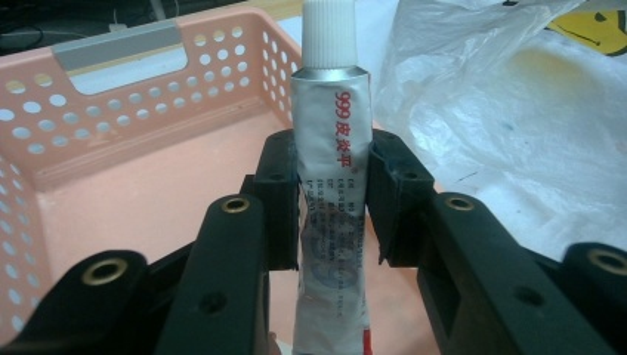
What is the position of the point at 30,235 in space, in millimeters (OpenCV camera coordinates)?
(-174, 36, 196)

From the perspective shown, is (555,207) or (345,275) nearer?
(345,275)

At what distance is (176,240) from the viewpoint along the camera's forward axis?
0.220m

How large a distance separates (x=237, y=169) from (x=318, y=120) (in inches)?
6.94

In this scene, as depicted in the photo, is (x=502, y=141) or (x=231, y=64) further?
(x=502, y=141)

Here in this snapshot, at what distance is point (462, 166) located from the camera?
27.7 centimetres

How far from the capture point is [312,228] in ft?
0.328

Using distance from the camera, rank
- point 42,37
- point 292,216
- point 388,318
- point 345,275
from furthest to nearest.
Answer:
1. point 42,37
2. point 388,318
3. point 345,275
4. point 292,216

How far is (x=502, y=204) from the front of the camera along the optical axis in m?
0.257

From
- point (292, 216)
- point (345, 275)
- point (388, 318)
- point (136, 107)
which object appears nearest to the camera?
point (292, 216)

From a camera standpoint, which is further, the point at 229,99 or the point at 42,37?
the point at 42,37

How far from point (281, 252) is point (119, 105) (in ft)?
0.729

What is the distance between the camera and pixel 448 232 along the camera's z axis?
2.64 inches

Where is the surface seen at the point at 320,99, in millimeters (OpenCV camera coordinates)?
(2, -22, 91)

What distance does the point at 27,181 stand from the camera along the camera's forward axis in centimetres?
22.4

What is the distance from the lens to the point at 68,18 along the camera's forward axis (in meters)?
1.355

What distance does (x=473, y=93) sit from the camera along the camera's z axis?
33.4 centimetres

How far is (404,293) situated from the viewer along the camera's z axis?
20.9 centimetres

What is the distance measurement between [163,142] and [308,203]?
0.212m

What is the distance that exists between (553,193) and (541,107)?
11.4 cm

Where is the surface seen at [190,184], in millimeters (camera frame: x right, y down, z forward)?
(-94, 5, 246)

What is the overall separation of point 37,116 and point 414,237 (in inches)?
10.08

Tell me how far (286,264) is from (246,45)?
0.226m
